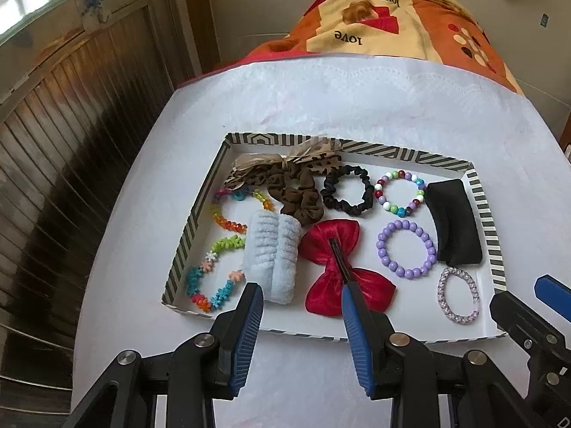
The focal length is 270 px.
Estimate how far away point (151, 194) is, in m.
0.31
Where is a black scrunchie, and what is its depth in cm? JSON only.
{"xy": [330, 182], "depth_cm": 30.4}
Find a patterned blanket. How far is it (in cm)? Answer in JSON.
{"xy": [373, 15], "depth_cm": 44.0}
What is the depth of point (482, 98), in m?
0.38
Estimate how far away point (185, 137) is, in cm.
36.5
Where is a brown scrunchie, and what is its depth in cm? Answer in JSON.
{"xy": [301, 202], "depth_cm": 28.1}
